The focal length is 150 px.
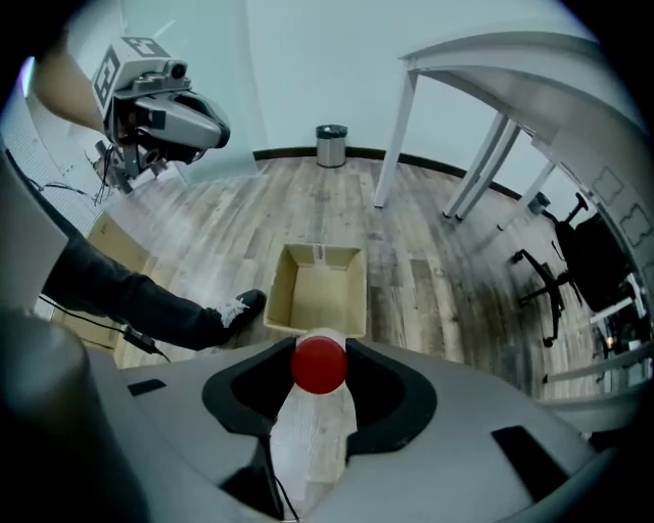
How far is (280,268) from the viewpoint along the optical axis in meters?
0.520

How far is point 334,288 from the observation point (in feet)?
1.999

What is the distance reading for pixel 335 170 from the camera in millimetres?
1112

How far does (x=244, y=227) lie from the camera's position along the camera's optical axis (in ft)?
2.634

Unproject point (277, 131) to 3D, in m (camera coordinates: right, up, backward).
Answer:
(-0.425, 1.132, -1.073)

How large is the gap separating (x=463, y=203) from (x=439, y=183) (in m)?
0.474

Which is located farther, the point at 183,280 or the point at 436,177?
the point at 436,177

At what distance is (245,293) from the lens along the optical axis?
56.1 cm

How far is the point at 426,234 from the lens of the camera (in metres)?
0.765

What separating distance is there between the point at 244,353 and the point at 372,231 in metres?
0.782

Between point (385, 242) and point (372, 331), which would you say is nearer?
point (372, 331)

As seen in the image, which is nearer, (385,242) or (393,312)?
(393,312)

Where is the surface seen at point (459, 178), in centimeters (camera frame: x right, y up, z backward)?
(135.4, 85.2, -117.3)

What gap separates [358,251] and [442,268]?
480 mm

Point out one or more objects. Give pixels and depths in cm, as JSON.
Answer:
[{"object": "red-capped bottle", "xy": [319, 366], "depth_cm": 8.9}]

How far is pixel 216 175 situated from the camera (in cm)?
114.3

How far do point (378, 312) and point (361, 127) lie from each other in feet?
4.504

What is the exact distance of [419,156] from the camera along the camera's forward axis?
1141 millimetres
